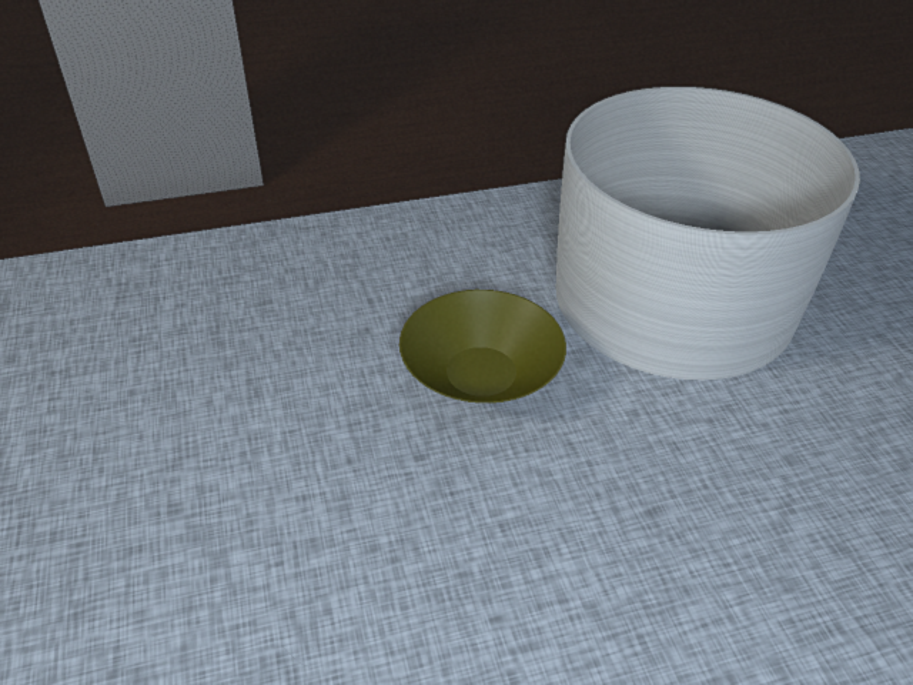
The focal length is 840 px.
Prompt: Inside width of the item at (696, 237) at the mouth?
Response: About 24 cm.

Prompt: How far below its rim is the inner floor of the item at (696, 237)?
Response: About 16 cm.

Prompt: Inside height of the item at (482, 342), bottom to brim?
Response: About 4 cm.

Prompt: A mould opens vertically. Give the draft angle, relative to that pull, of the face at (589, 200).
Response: About 0°.

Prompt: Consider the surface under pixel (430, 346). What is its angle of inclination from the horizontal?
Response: About 41°.

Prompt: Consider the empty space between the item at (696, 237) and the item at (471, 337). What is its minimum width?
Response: About 3 cm.

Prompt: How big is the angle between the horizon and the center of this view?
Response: About 43°.

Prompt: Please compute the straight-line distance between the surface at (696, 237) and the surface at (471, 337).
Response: About 23 cm.

